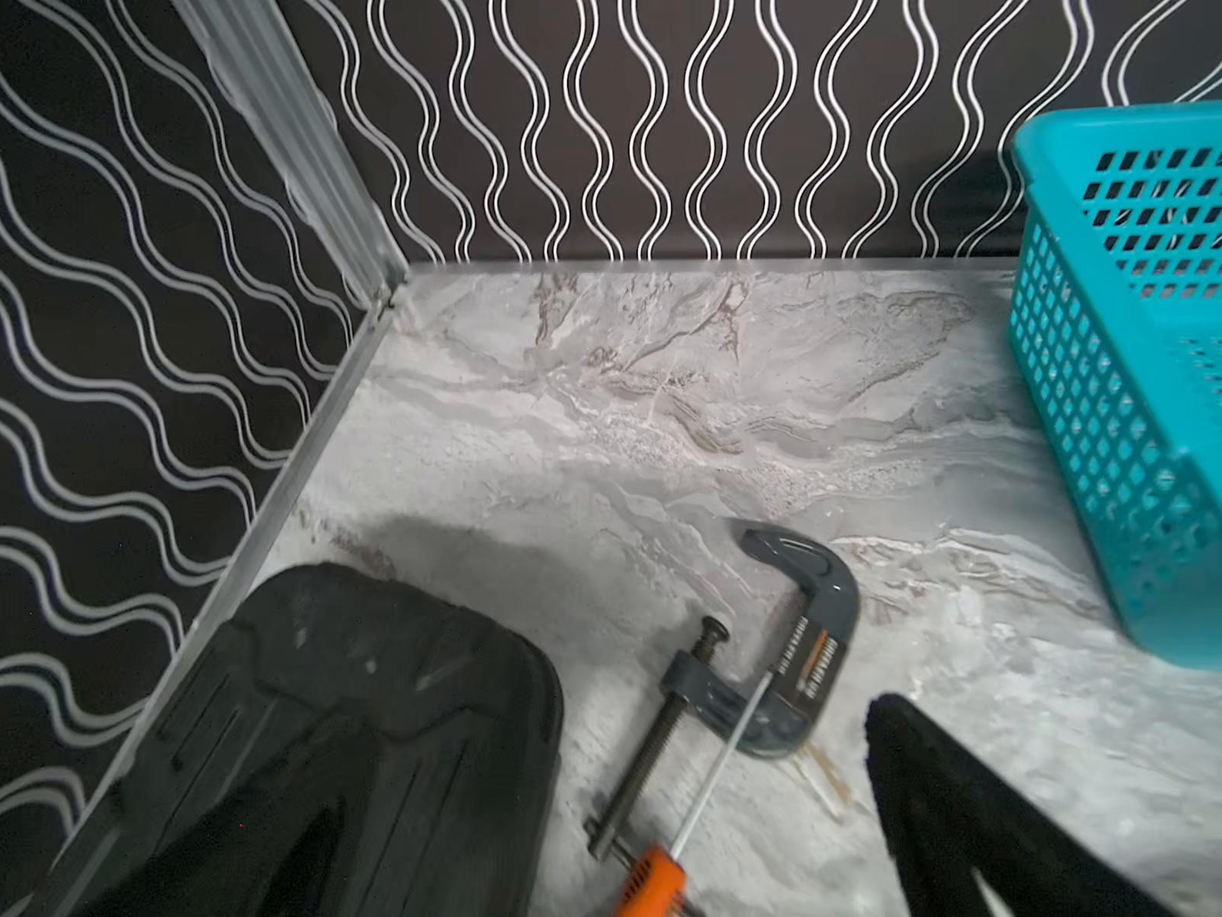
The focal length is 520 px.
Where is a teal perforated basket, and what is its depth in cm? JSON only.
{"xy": [1097, 416], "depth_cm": 22.3}
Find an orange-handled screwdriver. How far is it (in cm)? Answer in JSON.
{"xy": [649, 880], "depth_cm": 17.6}
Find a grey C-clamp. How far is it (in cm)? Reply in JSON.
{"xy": [801, 640], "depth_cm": 22.7}
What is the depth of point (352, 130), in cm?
40.4
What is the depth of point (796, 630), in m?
0.230
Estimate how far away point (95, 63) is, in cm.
27.5
